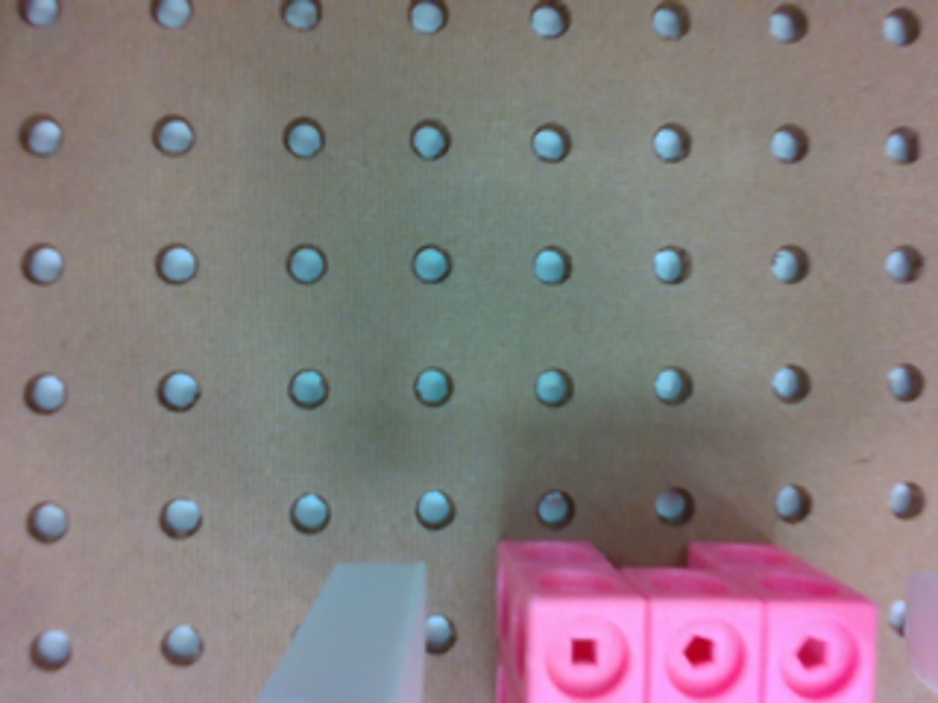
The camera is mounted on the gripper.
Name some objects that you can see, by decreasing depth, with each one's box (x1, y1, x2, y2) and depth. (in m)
- pink plastic block: [689, 542, 824, 574]; 0.182 m
- pink plastic block: [730, 568, 876, 703]; 0.153 m
- pink plastic block: [621, 568, 762, 703]; 0.151 m
- pink plastic block: [498, 542, 645, 703]; 0.149 m

